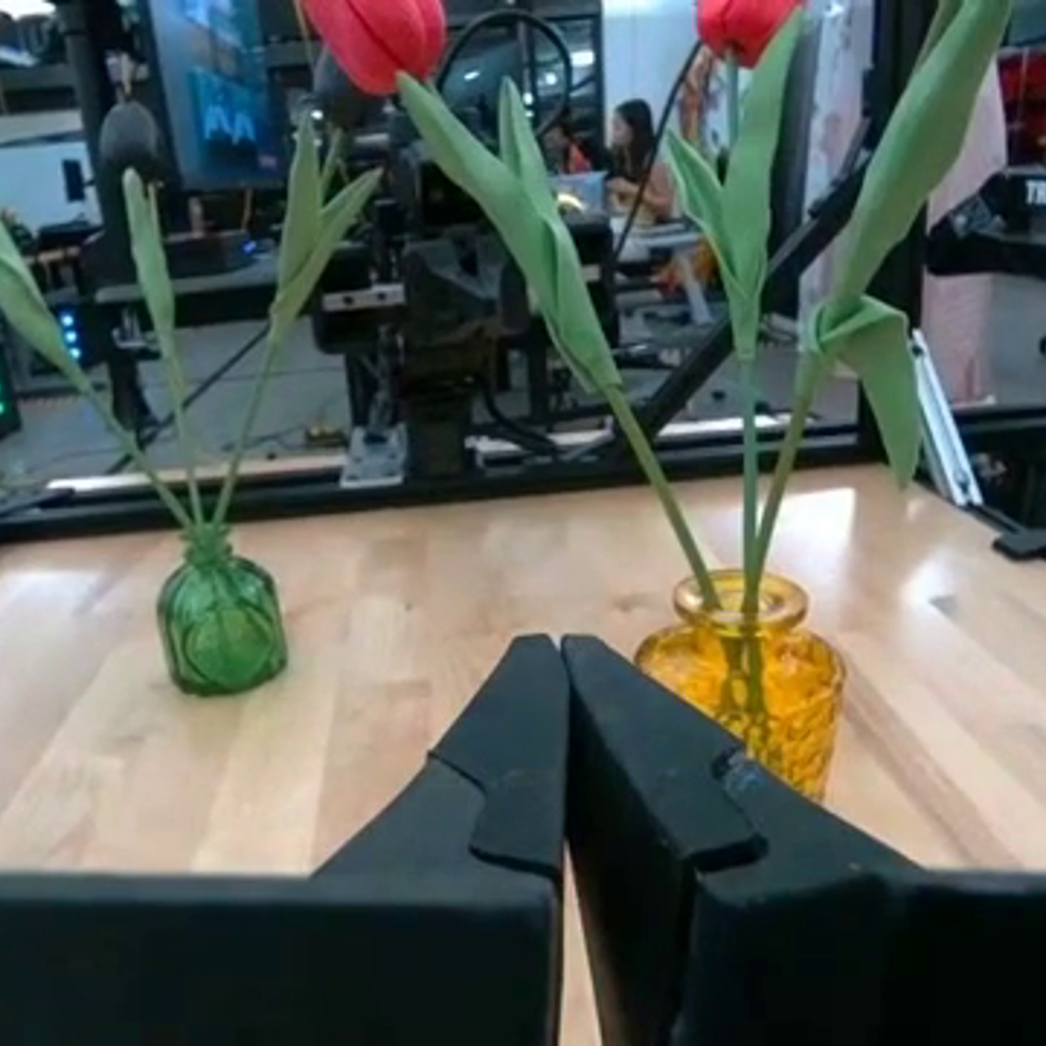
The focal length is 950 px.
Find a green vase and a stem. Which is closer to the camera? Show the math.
Green vase: pixel (216, 611), depth ≈ 49.4 cm
Stem: pixel (617, 396), depth ≈ 31.0 cm
Compare the depths: 31.0 < 49.4
Closer to the camera: stem
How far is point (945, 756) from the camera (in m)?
0.40
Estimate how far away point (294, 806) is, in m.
0.40
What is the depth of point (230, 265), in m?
1.40
